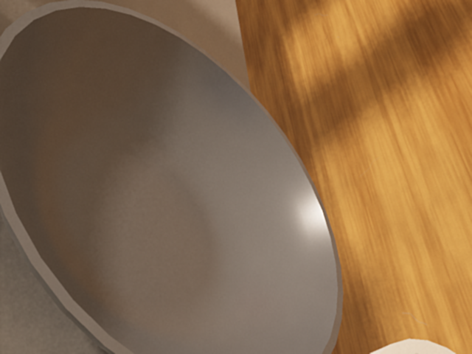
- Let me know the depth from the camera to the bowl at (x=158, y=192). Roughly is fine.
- 222 millimeters.
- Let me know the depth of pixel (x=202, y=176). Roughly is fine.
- 244 millimeters.
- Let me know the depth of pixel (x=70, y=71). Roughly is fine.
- 205 millimeters.
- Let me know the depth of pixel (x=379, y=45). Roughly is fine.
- 577 millimeters.
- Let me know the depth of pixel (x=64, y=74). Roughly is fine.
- 203 millimeters.
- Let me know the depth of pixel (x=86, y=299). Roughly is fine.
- 171 millimeters.
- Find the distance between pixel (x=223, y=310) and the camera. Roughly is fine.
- 212 millimeters.
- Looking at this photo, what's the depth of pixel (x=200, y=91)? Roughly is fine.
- 246 millimeters.
